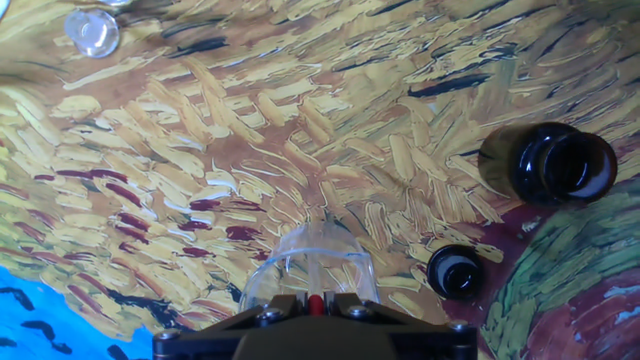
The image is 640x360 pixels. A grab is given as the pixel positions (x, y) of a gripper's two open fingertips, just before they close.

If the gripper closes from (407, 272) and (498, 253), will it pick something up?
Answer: Yes

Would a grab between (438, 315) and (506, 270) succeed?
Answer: No

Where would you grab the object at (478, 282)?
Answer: [[422, 296], [487, 247]]

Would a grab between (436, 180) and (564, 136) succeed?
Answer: No

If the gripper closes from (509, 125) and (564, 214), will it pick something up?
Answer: Yes

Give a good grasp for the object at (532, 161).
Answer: [[535, 222], [557, 105]]

